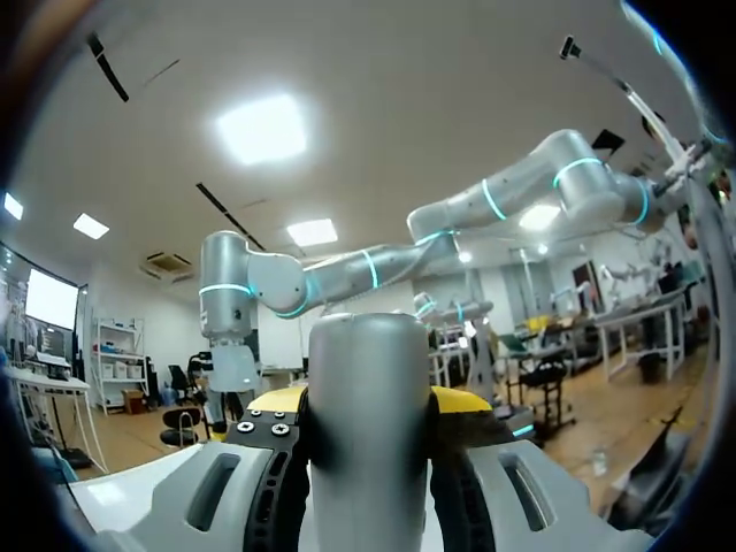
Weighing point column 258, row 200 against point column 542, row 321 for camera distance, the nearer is point column 258, row 200.
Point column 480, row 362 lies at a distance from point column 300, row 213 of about 8.3 ft.
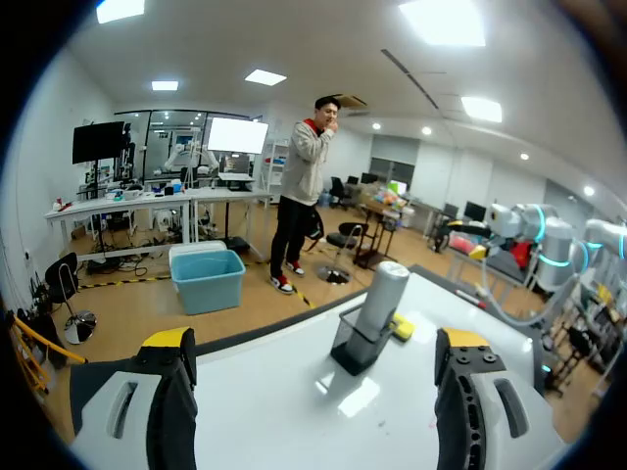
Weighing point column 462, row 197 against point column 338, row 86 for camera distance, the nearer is point column 338, row 86.
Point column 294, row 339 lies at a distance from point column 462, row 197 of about 16.4 ft.
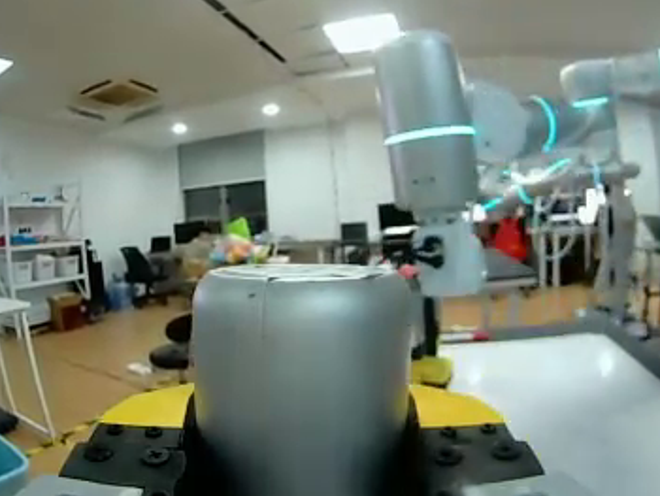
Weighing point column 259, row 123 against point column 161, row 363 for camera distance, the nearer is point column 161, row 363.
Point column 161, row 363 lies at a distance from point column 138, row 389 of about 2.7 ft.
